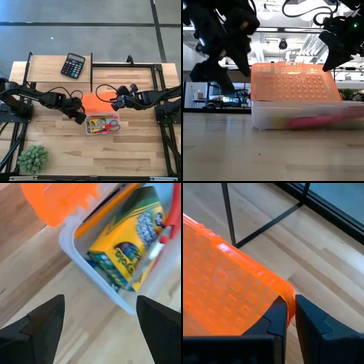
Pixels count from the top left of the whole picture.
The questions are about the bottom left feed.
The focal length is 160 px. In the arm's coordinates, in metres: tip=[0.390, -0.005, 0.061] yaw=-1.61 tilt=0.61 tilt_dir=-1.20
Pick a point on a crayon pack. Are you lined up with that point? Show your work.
Crayon pack: at (128, 241)
Spot straight below the gripper: (60, 285)
Error right in the image: about 0.065 m
Error up in the image: about 0.047 m
Image right, in the arm's axes = (cos(yaw), sin(yaw)) = (cos(-1.61), sin(-1.61)) = (-0.039, -0.999)
Image up, in the arm's axes = (-sin(yaw), cos(yaw)) = (0.999, -0.039)
Move = error right * image right + error up * image up = 0.065 * (-0.039, -0.999) + 0.047 * (0.999, -0.039) = (0.044, -0.067) m
New position = tip + move = (0.390, -0.005) + (0.044, -0.067) = (0.434, -0.072) m
Distance to move = sqrt(0.044^2 + (-0.067)^2) = 0.080 m
Lined up (within 0.02 m)? 0.080 >= 0.02, so no
